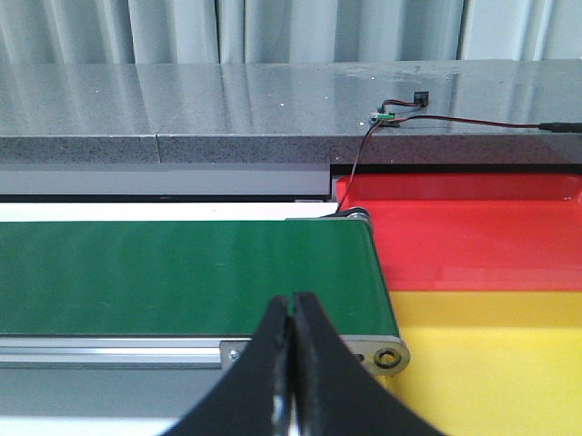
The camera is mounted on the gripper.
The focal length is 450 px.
Question: Which way is the red tray at (453, 232), left or right of the gripper jaws? Return JSON.
Answer: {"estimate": "right"}

Question: Up or down from the gripper's aim in the wrist cam: how far to the yellow tray at (496, 367)? Report lengths in cm. Return JSON. Use signs: + is up.
Answer: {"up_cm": -15.6}

Question: For the next grasp on the yellow tray at (496, 367), shift left or shift right? Return JSON.
Answer: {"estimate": "right"}

Question: How far forward, along the gripper's axis, is the yellow tray at (496, 367) from the tips of the jaws? Report lengths in cm. Return JSON.
Answer: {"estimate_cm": 17.4}

Question: How far is the red tray at (453, 232) beyond where the jaws currently end, along the gripper axis? Report lengths in cm. Return JSON.
Answer: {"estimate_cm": 37.7}

